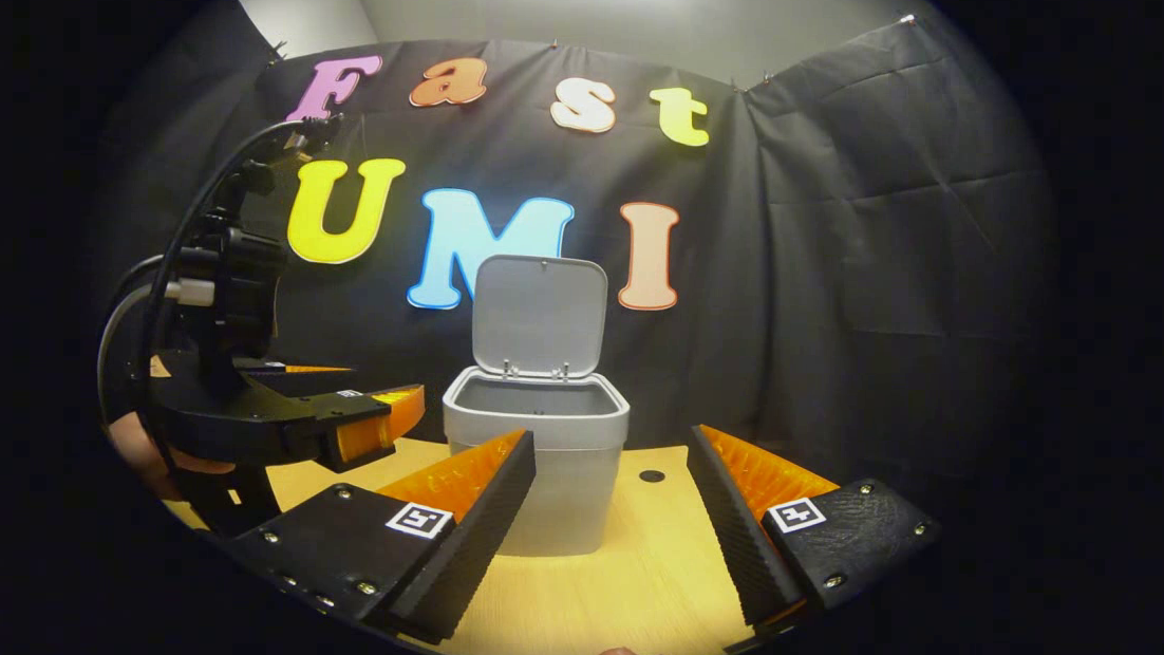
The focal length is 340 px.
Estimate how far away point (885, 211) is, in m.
0.632
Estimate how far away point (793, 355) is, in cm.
81.6
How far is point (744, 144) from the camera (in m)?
0.978
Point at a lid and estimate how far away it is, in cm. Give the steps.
Location: (538, 314)
Edge pixels: (472, 311), (604, 321)
Size in pixels = sqrt((604 - 472)^2 + (321 - 311)^2) = 132 px
Physical size ≈ 20.7 cm
Distance = focal length * physical size / size in pixels = 340 * 20.7 / 132 = 53.3 cm
